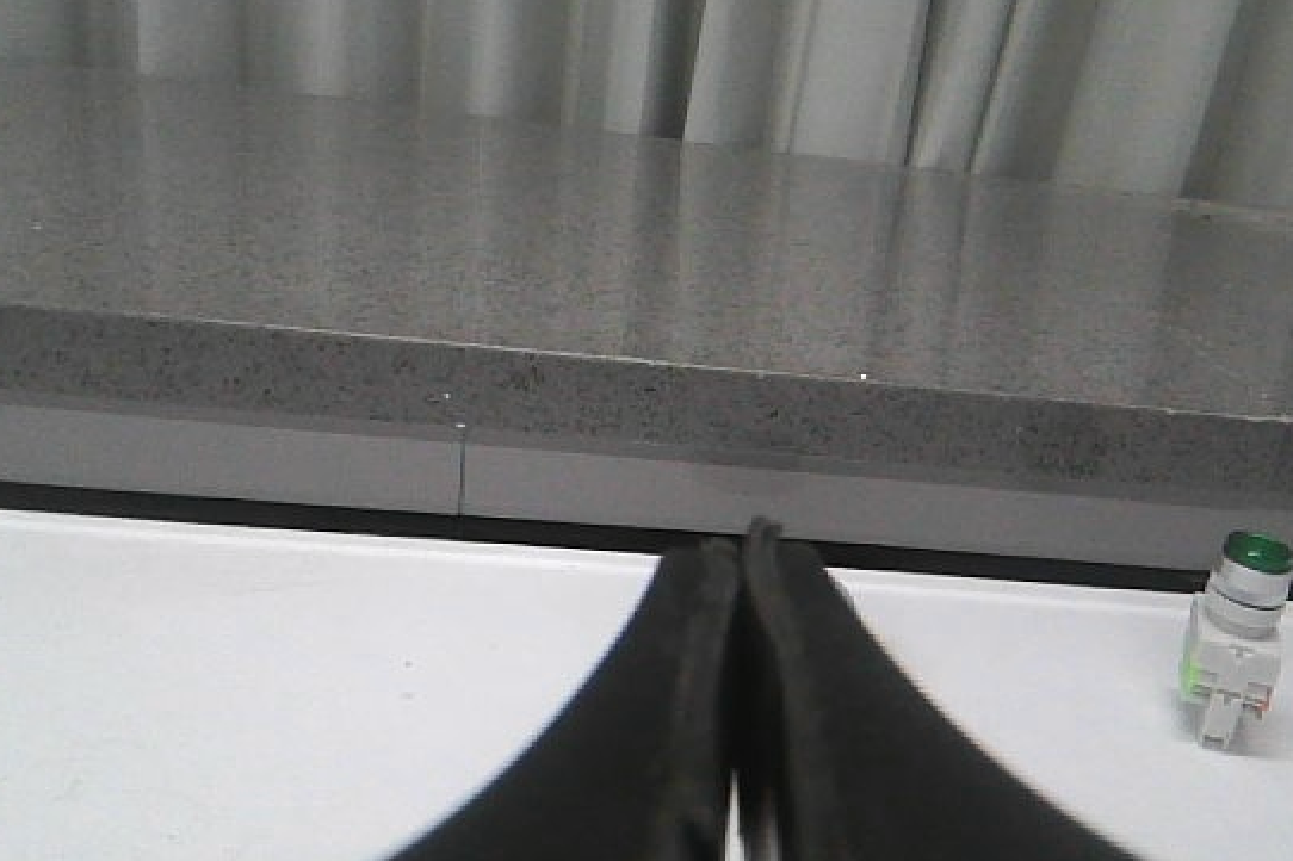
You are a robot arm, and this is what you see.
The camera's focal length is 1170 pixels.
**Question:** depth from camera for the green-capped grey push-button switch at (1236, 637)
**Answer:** From where the picture was taken, the green-capped grey push-button switch at (1236, 637) is about 44.3 centimetres away.

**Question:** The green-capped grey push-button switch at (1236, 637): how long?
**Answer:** The longest visible dimension of the green-capped grey push-button switch at (1236, 637) is 8.4 centimetres.

